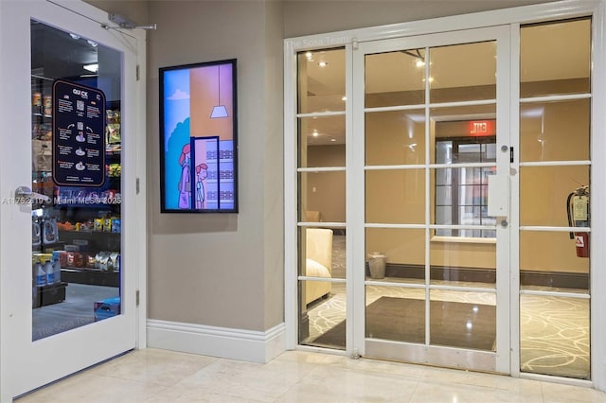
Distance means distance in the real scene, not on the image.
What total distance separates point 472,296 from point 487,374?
47 cm

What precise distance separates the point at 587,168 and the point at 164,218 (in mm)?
2745

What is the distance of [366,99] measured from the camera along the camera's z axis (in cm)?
325

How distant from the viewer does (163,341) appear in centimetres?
347

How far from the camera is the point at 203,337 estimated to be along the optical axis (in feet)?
11.0

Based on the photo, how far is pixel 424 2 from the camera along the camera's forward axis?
122 inches

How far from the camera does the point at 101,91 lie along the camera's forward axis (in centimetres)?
316

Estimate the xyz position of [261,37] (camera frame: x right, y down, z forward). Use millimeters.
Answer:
(-272, -1087, 3199)

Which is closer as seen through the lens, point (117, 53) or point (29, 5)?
point (29, 5)

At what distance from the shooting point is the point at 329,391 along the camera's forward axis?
8.89 feet

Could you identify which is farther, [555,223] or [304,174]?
[304,174]

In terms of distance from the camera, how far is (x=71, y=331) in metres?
2.91

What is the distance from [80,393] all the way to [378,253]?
196 centimetres

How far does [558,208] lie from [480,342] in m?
0.95

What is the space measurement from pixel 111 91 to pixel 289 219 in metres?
1.48

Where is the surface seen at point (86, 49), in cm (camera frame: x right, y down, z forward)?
(-136, -95, 304)

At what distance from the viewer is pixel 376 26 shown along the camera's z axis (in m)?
3.19

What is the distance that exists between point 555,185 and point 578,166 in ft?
0.52

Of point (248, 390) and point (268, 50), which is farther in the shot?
point (268, 50)

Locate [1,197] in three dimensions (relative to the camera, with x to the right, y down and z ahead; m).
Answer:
(-1.54, -0.02, 2.47)

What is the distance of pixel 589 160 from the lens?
9.05 ft
